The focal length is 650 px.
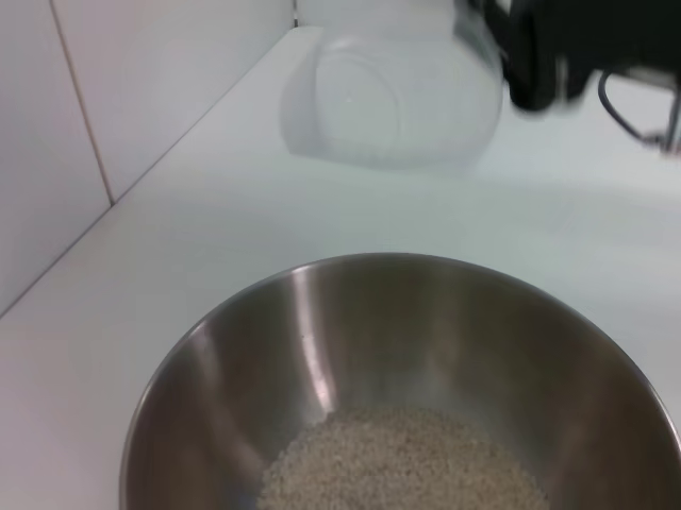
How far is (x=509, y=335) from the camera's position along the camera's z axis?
0.36m

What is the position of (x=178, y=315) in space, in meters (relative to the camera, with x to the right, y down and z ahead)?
(-0.106, 0.039, 0.445)

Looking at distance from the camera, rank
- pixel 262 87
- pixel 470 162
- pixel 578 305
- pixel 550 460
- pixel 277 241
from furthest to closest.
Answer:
pixel 262 87, pixel 470 162, pixel 277 241, pixel 578 305, pixel 550 460

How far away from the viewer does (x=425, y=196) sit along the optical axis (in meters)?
0.54

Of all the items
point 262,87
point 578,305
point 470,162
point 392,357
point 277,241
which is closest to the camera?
point 392,357

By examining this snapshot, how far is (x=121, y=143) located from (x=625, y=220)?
40.6 centimetres

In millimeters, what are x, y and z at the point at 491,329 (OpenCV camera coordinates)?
(88, 40, 363)

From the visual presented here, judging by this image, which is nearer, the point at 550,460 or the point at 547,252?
the point at 550,460

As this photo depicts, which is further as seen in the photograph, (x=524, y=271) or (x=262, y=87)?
(x=262, y=87)

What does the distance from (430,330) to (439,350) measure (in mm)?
12

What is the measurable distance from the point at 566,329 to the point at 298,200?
26.9 centimetres

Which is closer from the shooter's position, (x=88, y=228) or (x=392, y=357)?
(x=392, y=357)

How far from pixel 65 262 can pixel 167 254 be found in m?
0.07

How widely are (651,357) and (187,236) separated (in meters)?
0.34

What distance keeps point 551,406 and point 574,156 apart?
306mm

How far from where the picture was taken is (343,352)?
37.6cm

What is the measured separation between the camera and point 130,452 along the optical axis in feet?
0.90

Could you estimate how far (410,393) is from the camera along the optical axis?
0.38 meters

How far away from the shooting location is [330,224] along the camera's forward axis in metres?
0.52

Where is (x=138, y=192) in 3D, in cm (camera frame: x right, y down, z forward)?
(-16.6, -5.5, 55.4)

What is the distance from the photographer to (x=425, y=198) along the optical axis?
537mm

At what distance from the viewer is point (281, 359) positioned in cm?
35.9

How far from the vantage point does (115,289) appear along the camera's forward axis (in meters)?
0.47
